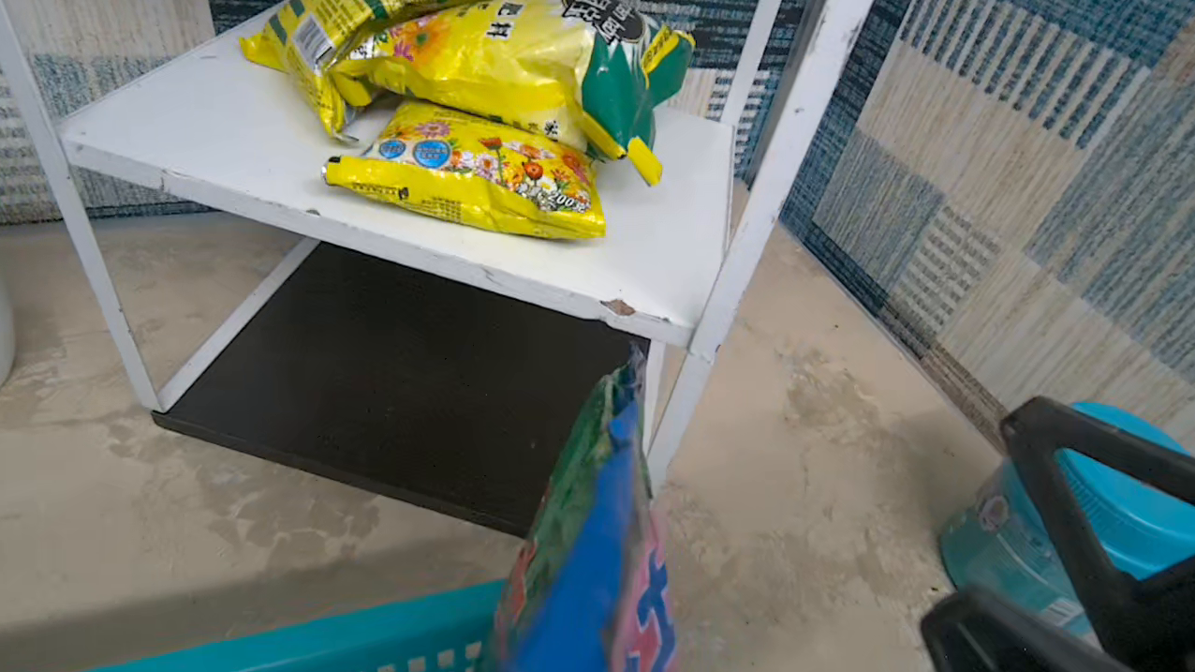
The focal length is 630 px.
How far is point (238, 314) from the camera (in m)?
0.43
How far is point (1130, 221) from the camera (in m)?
0.47
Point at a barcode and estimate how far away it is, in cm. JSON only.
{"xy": [314, 44], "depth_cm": 27.2}
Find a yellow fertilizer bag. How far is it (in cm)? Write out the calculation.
Position in the image: (451, 165)
Edge pixels: (373, 144), (599, 206)
Size in the image = √((599 − 373)² + (206 − 144)²) = 234 px
Actual size ≈ 9.1 cm
Depth = focal length × actual size / size in the image = 630 × 9.1 / 234 = 24.5 cm
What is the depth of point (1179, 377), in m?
0.45
